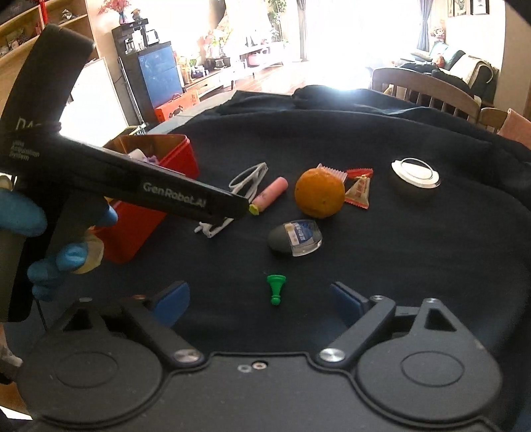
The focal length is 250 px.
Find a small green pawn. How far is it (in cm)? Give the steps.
Location: (275, 288)
Opposite edges: (276, 274), (276, 305)
Apparent size = 305 - 274 = 31 px
Real size ≈ 2.7 cm
Distance = focal length · real size / apparent size = 250 · 2.7 / 31 = 21.8 cm
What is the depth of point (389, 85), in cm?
75.5
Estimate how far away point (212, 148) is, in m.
0.394
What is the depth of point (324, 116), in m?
0.337
